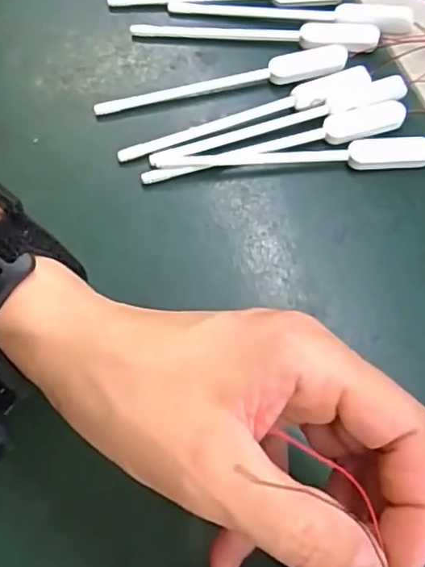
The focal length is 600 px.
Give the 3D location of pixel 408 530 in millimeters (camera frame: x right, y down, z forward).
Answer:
(56, 69, 182)

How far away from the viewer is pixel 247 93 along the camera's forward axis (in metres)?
0.333

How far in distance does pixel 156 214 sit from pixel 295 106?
0.098 meters

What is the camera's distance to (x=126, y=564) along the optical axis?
10.36 inches

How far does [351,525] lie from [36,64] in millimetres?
300

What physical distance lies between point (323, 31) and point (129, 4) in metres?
0.120

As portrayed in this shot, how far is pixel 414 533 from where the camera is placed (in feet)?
0.595

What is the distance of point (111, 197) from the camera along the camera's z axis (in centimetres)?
31.7

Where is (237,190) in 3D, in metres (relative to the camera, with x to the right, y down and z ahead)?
(0.013, -0.051, 0.317)

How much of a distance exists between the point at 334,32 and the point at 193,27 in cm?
8.3

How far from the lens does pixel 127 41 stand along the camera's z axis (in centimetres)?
35.0

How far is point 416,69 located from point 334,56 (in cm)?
4.8

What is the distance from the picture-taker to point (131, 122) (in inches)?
12.96

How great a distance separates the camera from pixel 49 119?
332 mm

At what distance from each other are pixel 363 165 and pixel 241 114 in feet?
0.235

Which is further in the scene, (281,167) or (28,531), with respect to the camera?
(281,167)

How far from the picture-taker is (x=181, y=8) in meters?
0.353

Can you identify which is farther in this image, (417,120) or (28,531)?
(417,120)

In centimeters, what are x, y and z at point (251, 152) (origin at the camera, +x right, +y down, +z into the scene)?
(2.1, -7.2, 31.7)

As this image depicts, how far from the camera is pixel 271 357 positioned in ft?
0.600
